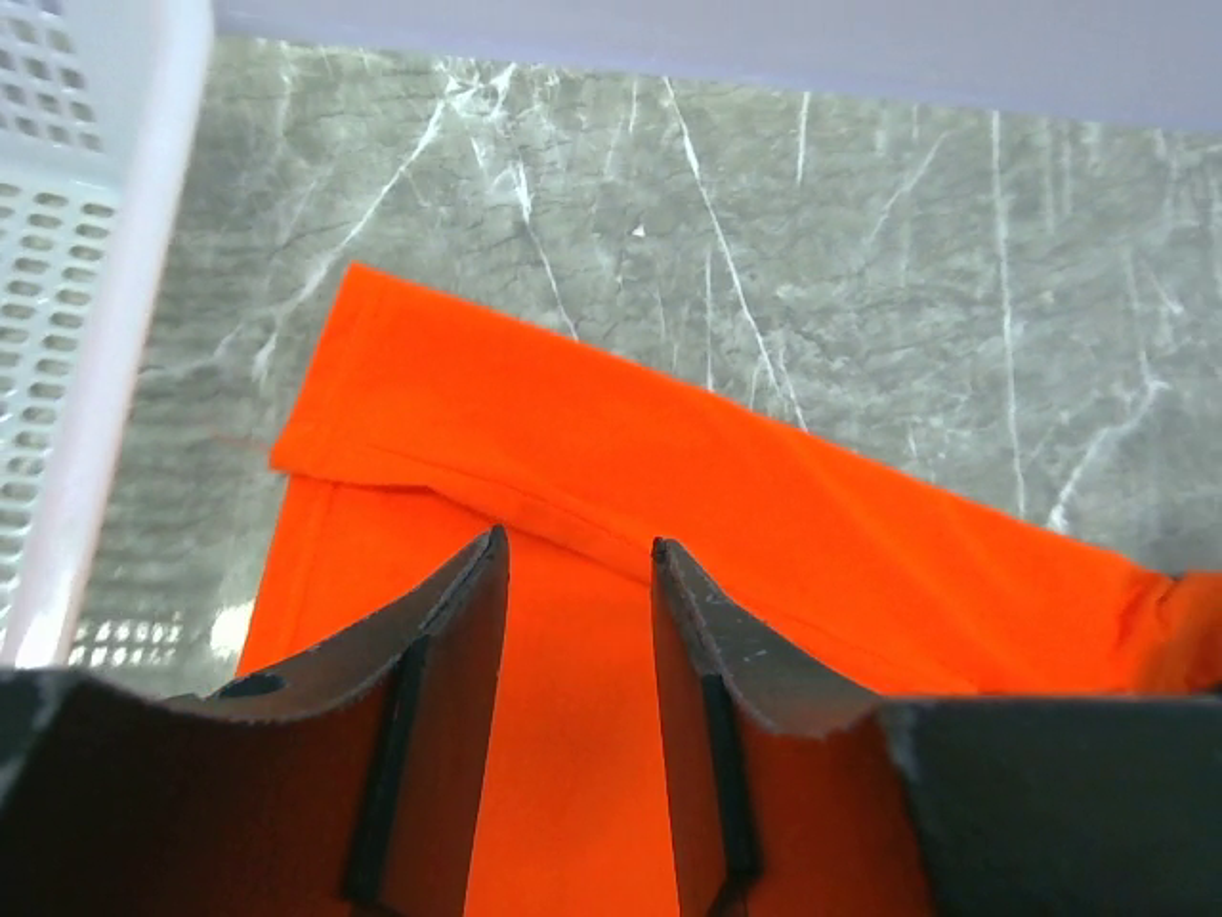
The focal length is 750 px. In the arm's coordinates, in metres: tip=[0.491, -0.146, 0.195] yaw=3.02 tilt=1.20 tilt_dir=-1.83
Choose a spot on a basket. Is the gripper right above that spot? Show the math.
Basket: at (100, 75)
Where the gripper would land: (453, 620)
Offset right in the image ≈ -0.145 m
Offset up in the image ≈ 0.177 m
Image right, in the arm's axes = (cos(yaw), sin(yaw)) = (cos(3.02), sin(3.02)) = (-0.993, 0.121)
Image up, in the arm's axes = (-sin(yaw), cos(yaw)) = (-0.121, -0.993)
Move = offset right * image right + offset up * image up = -0.145 * (-0.993, 0.121) + 0.177 * (-0.121, -0.993) = (0.123, -0.193) m
Target = tip + move = (0.491, -0.146) + (0.123, -0.193) = (0.614, -0.339) m
Length of the move = sqrt(0.123^2 + (-0.193)^2) = 0.229 m
Lined up (within 0.02 m)? 0.229 >= 0.02, so no
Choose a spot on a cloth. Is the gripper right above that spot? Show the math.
Cloth: at (447, 419)
Where the gripper would land: (453, 620)
Offset right in the image ≈ -0.010 m
Offset up in the image ≈ 0.081 m
Image right, in the arm's axes = (cos(yaw), sin(yaw)) = (cos(3.02), sin(3.02)) = (-0.993, 0.121)
Image up, in the arm's axes = (-sin(yaw), cos(yaw)) = (-0.121, -0.993)
Move = offset right * image right + offset up * image up = -0.010 * (-0.993, 0.121) + 0.081 * (-0.121, -0.993) = (0.000, -0.082) m
Target = tip + move = (0.491, -0.146) + (0.000, -0.082) = (0.491, -0.228) m
Length of the move = sqrt(0.000^2 + (-0.082)^2) = 0.082 m
Lined up (within 0.02 m)? 0.082 >= 0.02, so no
